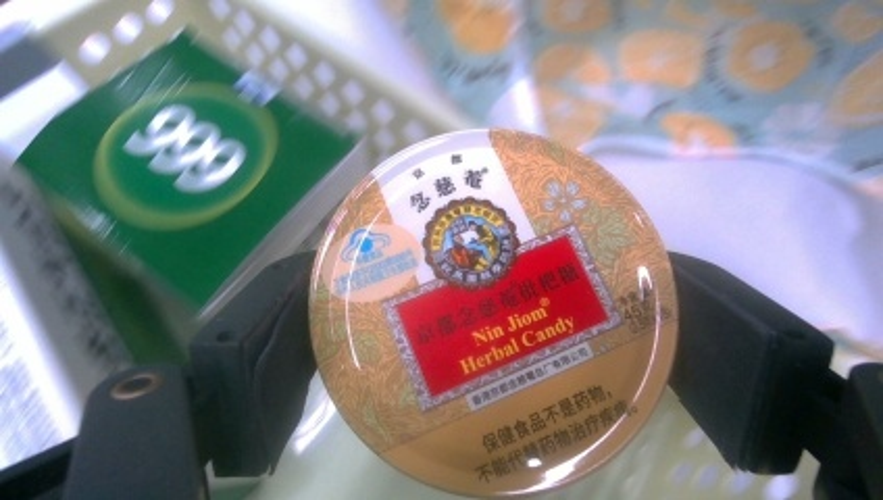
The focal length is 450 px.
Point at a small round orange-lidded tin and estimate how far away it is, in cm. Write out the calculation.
Pixel: (494, 303)
Edges: (311, 312), (675, 312)
Apparent size = 675 - 311 = 364 px
True size: about 6.1 cm
Distance = focal length * true size / apparent size = 450 * 6.1 / 364 = 7.5 cm
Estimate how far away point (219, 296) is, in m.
0.130
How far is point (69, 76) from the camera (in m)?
0.175
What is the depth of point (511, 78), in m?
0.270
